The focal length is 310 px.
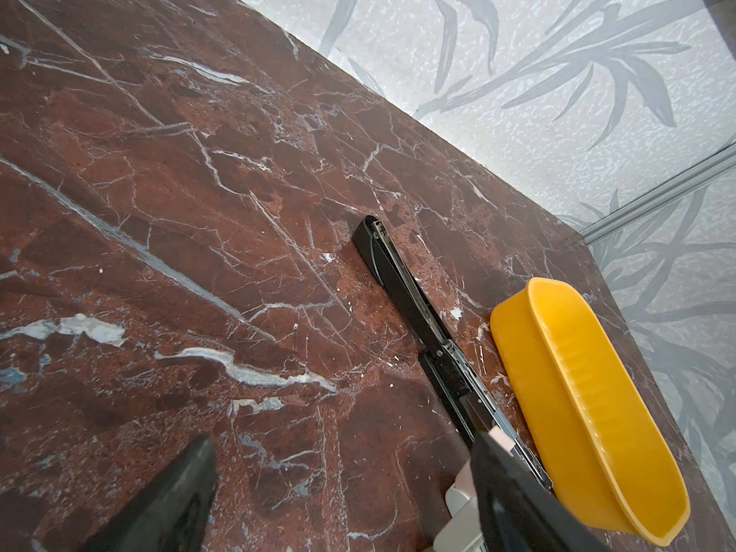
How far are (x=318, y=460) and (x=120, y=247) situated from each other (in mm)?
188

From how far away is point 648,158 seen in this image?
73.1 cm

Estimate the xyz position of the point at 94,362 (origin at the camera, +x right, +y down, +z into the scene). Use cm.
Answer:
(-15.2, 4.5, 16.0)

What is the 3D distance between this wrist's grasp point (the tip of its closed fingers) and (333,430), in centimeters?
14.3

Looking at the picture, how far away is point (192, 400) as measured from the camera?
0.18m

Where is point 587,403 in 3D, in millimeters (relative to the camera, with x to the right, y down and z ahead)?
(287, 156, 433)

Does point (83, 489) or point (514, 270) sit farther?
point (514, 270)

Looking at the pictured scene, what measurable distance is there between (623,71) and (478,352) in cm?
57.2

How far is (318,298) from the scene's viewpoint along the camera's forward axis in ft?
0.88

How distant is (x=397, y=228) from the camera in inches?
15.23

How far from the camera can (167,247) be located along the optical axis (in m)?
0.21

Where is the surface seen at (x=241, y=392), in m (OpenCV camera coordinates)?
(-0.084, 0.072, 0.199)

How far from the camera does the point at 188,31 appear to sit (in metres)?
0.33

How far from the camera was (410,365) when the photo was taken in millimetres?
299

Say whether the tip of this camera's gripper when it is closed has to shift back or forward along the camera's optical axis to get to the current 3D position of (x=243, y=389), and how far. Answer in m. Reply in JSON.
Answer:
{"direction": "forward", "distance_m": 0.106}

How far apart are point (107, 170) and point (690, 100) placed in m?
0.93

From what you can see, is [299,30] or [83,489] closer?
[83,489]

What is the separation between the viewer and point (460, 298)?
39.9 cm

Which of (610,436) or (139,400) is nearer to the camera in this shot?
(139,400)

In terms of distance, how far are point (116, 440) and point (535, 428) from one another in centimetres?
36.9

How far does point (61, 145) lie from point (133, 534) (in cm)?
25.7

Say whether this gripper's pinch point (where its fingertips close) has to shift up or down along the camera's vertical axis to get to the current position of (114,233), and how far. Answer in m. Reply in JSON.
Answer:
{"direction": "up", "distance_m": 0.077}

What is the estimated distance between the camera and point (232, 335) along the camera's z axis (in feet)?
0.69

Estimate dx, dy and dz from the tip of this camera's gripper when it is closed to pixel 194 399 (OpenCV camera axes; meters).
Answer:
(-0.098, 0.020, 0.087)

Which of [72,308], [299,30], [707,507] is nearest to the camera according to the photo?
[72,308]

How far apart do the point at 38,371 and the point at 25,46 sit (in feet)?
0.78

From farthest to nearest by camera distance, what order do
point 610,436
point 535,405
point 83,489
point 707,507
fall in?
point 707,507, point 610,436, point 535,405, point 83,489
